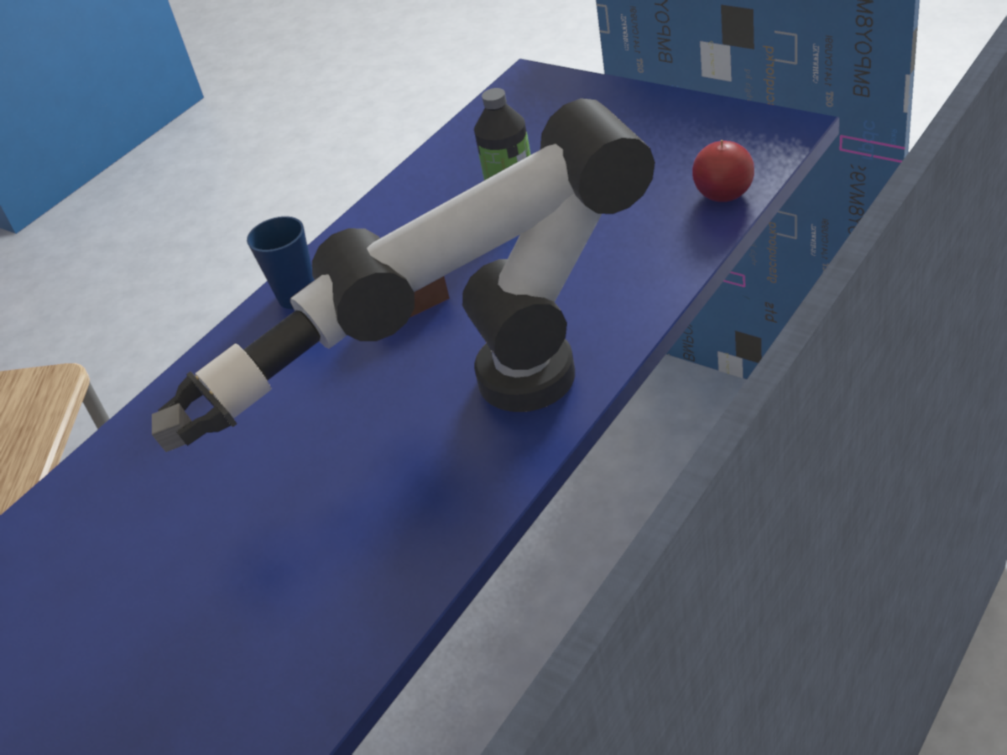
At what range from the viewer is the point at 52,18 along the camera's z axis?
3281 mm

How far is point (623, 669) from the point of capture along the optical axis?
711mm

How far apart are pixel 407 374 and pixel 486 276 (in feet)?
0.60

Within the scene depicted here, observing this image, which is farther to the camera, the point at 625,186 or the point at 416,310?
the point at 416,310

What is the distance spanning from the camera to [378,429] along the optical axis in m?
1.36

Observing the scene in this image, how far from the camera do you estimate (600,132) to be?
3.903 feet

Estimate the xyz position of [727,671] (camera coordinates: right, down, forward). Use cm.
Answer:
(16.4, 21.5, 88.7)

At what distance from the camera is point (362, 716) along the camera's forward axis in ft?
3.59

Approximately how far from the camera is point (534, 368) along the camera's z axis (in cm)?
133.2

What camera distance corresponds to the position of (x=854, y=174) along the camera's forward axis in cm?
202.3

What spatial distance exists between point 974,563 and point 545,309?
87.5 centimetres

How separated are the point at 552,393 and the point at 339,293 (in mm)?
263

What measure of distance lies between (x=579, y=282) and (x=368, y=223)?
339 mm

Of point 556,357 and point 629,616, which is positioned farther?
point 556,357

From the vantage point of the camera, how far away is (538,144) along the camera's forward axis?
1.74 meters

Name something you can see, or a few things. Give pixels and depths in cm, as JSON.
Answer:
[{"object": "cup", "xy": [284, 261], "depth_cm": 149.1}]

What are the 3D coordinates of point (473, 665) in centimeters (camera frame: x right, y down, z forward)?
(-5.2, 49.9, 209.9)

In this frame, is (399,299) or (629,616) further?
(399,299)
